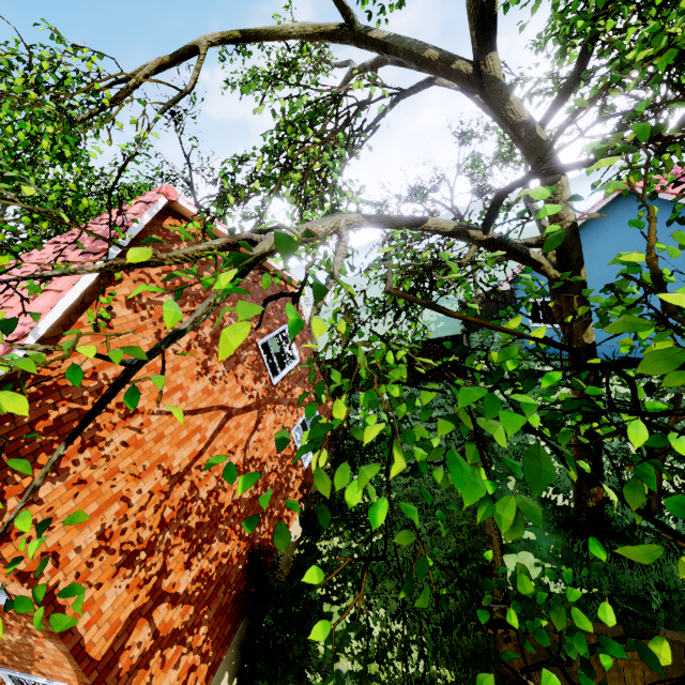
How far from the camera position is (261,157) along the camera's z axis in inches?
218

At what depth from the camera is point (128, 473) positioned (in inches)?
229

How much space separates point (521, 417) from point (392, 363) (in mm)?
1899

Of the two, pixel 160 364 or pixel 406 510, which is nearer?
pixel 406 510

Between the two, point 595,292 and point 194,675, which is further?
point 595,292

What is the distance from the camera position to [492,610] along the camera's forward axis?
4.56 metres

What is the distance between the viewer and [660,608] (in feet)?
20.6

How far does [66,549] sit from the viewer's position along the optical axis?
15.8ft

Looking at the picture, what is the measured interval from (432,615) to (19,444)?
7.77m

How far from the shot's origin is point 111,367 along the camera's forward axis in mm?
5891

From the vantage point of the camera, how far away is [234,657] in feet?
23.2

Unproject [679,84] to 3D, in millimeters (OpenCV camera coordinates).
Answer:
(2469, -1896, 2512)

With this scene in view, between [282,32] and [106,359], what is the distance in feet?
21.3

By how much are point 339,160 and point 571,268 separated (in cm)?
430

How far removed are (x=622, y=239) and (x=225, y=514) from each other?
1564 cm

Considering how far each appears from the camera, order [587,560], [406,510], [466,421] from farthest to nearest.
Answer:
[587,560], [466,421], [406,510]

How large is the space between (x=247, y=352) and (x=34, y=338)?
5044 mm

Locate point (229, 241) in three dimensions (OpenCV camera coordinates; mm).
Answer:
(-1076, -964, 3264)

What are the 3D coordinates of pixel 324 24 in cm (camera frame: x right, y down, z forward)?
(-29, -516, 555)

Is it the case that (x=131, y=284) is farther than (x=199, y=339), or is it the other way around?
(x=199, y=339)

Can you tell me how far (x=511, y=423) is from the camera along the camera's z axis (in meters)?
0.91

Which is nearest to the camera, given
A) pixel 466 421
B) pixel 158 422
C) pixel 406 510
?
pixel 406 510

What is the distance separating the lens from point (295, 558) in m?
9.63
